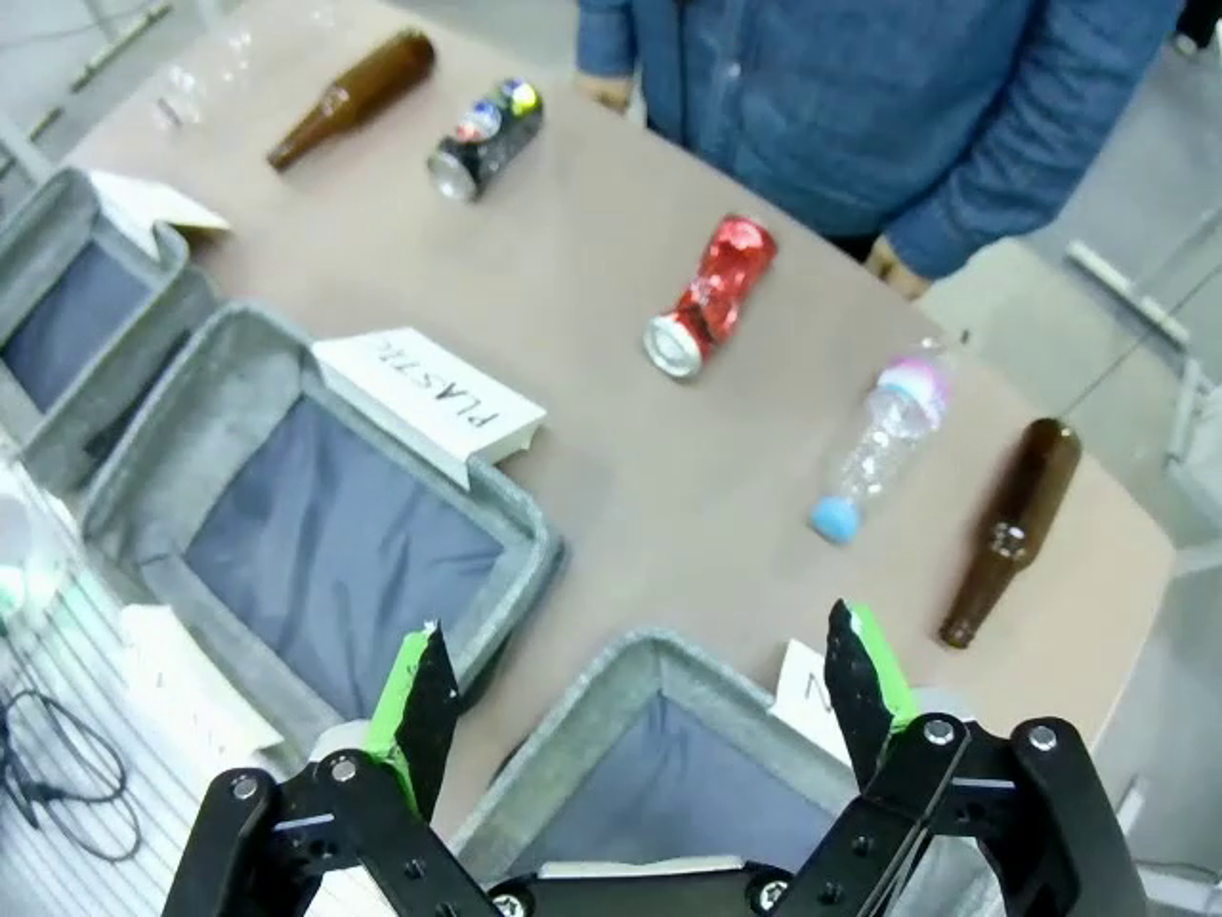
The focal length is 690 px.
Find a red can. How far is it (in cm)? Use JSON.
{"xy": [711, 291], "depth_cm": 48.7}
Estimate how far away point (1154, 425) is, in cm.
159.6
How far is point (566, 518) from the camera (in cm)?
47.0
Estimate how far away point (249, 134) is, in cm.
54.9
